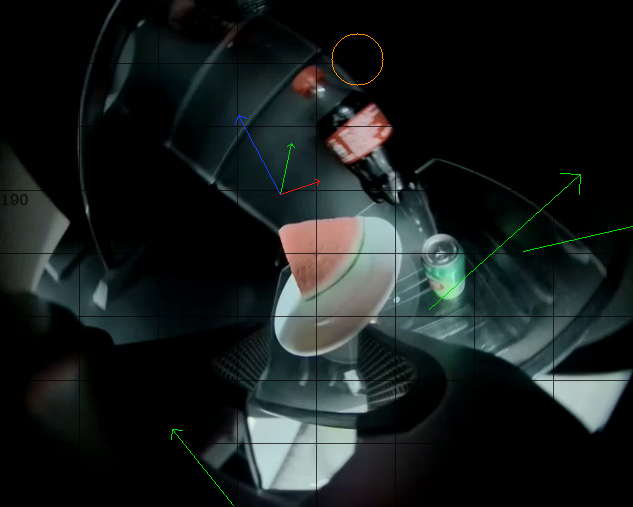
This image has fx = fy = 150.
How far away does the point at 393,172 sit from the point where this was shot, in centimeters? 12.9 cm
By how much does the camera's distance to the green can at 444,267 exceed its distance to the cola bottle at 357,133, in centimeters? 6.3 cm
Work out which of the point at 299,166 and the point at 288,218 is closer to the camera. the point at 299,166
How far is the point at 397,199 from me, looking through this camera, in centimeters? 14.8 cm
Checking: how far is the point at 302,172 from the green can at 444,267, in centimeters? 26.5 cm
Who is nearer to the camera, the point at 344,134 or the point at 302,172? the point at 344,134
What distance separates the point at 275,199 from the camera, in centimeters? 27.8 cm
